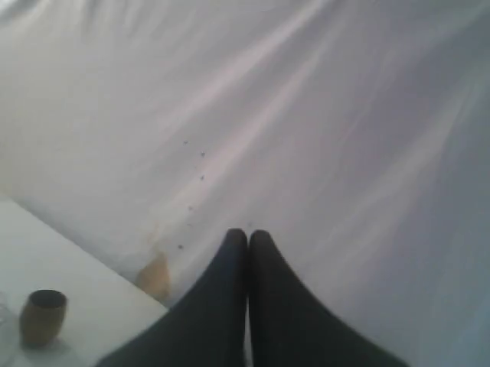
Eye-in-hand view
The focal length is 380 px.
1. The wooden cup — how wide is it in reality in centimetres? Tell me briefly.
About 7.6 cm, judging by the image.
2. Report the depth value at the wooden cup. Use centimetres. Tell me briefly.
I'd say 64.9 cm.
